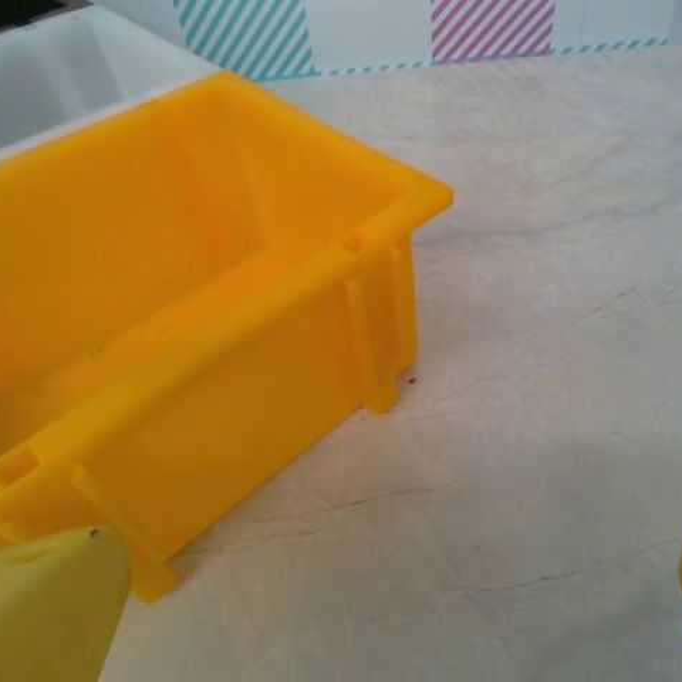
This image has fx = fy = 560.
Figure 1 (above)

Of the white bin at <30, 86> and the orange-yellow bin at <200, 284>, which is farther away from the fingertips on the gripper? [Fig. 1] The white bin
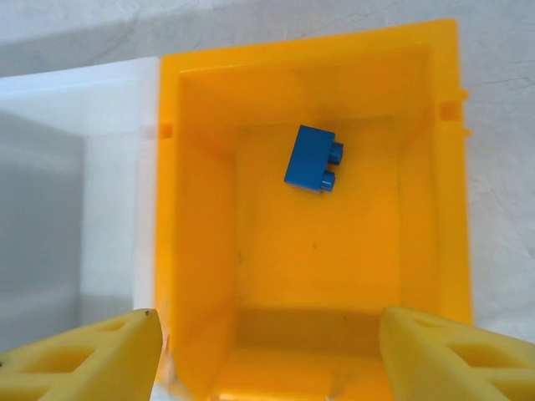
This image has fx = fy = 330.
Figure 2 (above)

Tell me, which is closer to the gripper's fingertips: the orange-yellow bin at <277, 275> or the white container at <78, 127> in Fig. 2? The orange-yellow bin
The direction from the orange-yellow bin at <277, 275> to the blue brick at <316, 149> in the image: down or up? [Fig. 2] Up
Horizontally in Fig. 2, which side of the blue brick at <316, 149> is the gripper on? Left
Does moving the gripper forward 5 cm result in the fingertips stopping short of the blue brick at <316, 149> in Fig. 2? Yes
